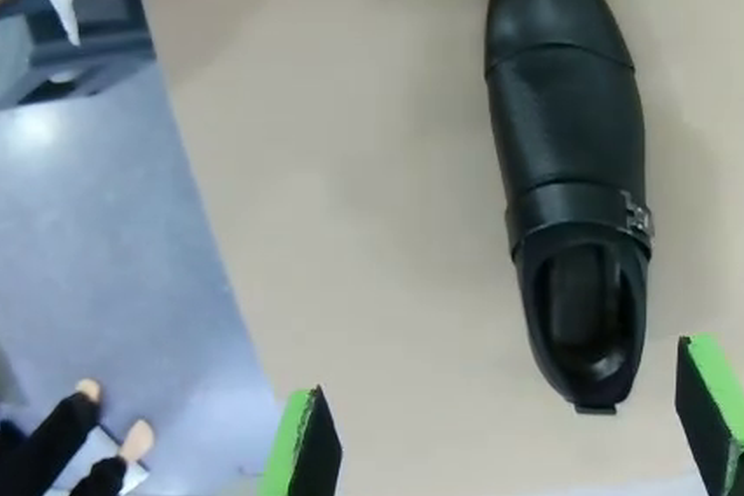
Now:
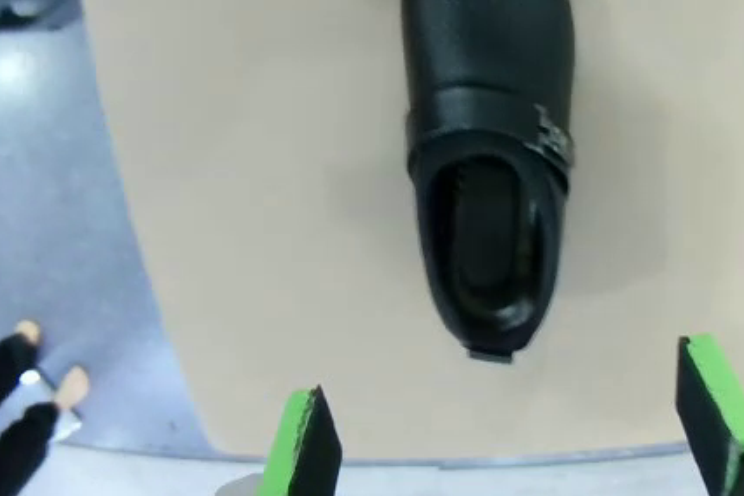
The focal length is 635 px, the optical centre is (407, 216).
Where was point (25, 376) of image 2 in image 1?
[90, 433]
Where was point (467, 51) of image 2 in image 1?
[556, 148]
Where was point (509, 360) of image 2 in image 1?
[612, 412]
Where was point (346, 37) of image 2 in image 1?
[434, 129]
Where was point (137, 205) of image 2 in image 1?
[240, 291]
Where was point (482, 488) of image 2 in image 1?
out of view
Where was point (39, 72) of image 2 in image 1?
[82, 136]
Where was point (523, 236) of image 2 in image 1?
[611, 299]
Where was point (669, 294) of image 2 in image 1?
[735, 330]
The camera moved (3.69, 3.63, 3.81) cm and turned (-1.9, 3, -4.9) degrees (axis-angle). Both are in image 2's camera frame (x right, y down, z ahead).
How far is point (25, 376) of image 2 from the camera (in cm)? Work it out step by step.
Same point in image 1: (90, 433)
Lens distortion: too large to triangulate
Depth ≈ 169.2 cm
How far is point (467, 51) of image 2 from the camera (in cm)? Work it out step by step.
Same point in image 1: (556, 148)
Lens distortion: small
Corrected for the turn = (556, 148) rotated by (1.9, -3, 4.9) degrees = (528, 139)
Disparity in y = 139 − 51 = 88 px
Pixels from centre = 139 − 216 = -77 px
Depth = (focal length × move down − pixels from centre × move ahead) / disparity = (635 × 3.63 − (-77) × 3.81) / 88 = (2305.05 − (-293.37)) / 88 = 2598.42 / 88 = 29.5 cm
